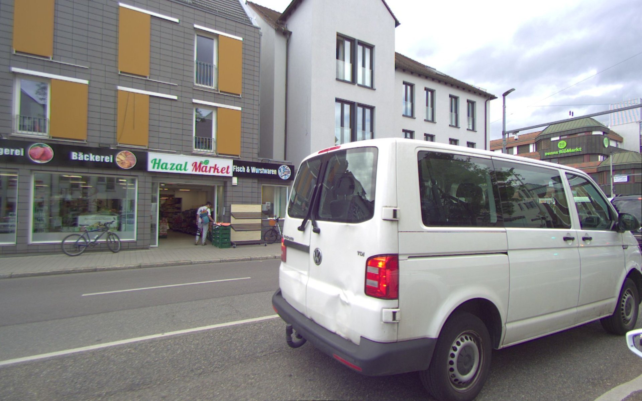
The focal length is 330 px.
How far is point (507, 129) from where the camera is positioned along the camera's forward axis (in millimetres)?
19218

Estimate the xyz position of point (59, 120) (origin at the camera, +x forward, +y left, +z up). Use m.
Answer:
(10.49, 8.42, 2.54)

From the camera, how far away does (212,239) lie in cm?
1308

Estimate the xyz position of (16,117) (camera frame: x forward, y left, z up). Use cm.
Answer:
(1025, 956, 257)

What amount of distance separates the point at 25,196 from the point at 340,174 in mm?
11439

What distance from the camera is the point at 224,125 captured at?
13174mm

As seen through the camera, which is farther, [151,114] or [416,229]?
[151,114]

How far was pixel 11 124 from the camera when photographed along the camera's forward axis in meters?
10.1

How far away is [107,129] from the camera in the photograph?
11166 mm

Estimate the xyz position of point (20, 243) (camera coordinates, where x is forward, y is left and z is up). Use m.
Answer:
(10.03, 9.23, -1.19)

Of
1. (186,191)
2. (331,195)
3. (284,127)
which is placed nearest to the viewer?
(331,195)

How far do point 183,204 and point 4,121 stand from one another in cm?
1140

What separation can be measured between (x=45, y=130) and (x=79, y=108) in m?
1.20

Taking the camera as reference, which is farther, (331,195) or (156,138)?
(156,138)

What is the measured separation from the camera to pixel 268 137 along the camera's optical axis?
17550mm

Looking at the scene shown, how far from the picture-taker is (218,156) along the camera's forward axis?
12.9 metres

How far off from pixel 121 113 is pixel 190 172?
2.92 meters

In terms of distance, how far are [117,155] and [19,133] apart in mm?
2588

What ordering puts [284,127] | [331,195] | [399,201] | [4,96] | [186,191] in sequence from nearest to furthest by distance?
[399,201], [331,195], [4,96], [284,127], [186,191]

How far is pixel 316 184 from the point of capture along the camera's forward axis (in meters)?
2.83

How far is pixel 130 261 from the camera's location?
8680mm

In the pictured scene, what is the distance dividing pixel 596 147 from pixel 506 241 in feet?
213

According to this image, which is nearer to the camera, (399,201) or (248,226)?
(399,201)
